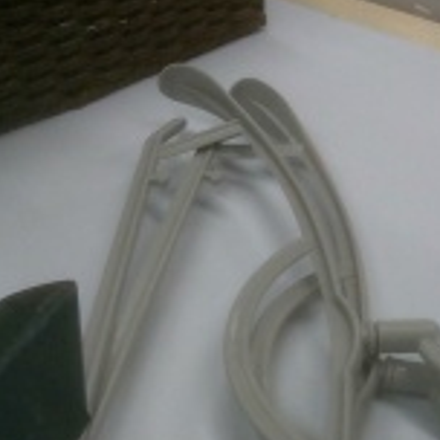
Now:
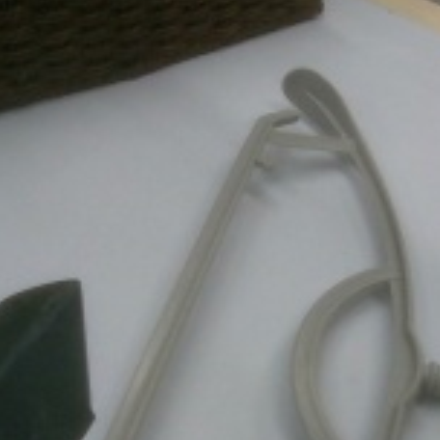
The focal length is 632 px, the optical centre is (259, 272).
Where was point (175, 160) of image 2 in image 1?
[124, 183]
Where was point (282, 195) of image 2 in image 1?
[233, 206]
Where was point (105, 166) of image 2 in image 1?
[54, 196]
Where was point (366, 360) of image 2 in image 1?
[325, 361]
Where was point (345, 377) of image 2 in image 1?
[305, 381]
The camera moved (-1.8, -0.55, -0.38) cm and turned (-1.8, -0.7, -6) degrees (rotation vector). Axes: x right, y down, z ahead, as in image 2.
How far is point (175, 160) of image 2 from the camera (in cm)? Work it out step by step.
Same point in image 1: (124, 183)
Lens distortion: small
With the camera's turn undone = (124, 183) rotated by (1.8, 0.7, 6) degrees = (142, 150)
Disparity in x = 142 - 175 = -33 px
Pixels from centre = 142 - 259 = -117 px
Depth = (focal length * move right - pixels from centre * move ahead) / disparity = (632 * (-1.8) - (-117) * (-0.38)) / (-33) = (-1137.6 - 44.46) / (-33) = -1182.06 / (-33) = 35.8 cm
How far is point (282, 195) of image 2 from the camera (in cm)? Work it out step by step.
Same point in image 1: (233, 206)
Lens distortion: small
With the camera's turn undone = (233, 206) rotated by (1.8, 0.7, 6) degrees = (249, 184)
Disparity in x = 249 - 282 = -33 px
Pixels from centre = 249 - 259 = -10 px
Depth = (focal length * move right - pixels from centre * move ahead) / disparity = (632 * (-1.8) - (-10) * (-0.38)) / (-33) = (-1137.6 - 3.8) / (-33) = -1141.4 / (-33) = 34.6 cm
